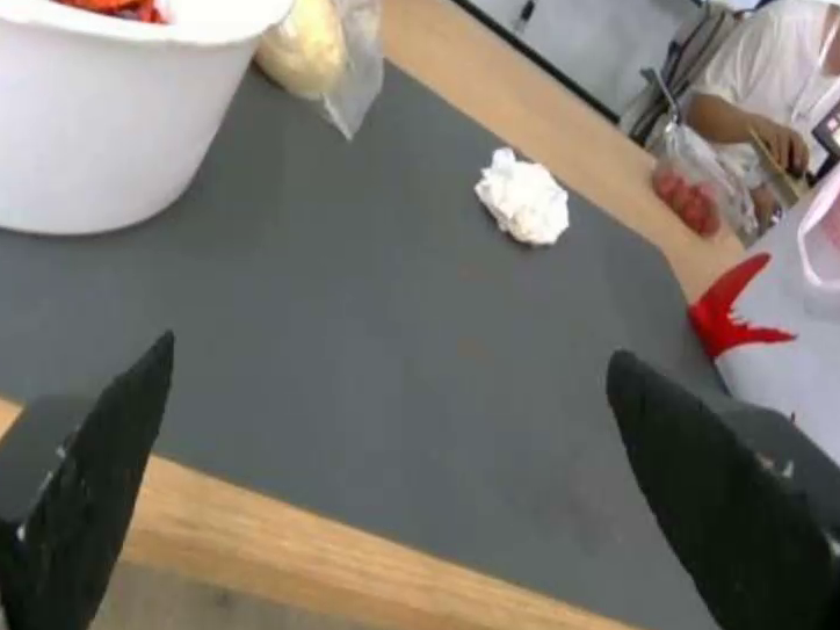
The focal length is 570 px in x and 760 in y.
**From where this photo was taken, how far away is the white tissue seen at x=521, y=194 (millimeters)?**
Estimated at 446 mm.

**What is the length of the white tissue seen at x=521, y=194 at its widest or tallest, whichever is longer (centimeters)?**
About 8.8 cm.

